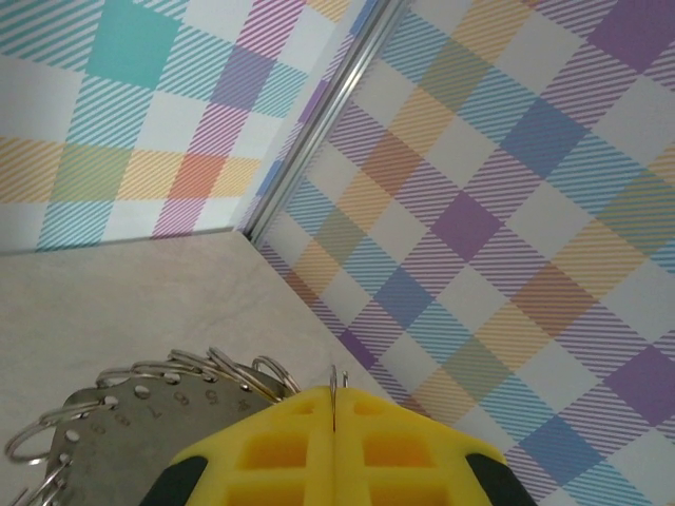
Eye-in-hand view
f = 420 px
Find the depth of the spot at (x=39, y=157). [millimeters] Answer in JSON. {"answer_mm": 471}
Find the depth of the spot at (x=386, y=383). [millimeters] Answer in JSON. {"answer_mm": 813}
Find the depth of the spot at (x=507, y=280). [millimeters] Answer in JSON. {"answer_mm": 672}
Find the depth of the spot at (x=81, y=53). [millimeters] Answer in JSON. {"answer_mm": 426}
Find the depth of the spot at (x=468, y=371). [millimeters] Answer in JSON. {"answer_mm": 725}
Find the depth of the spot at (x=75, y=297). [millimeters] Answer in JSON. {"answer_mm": 527}
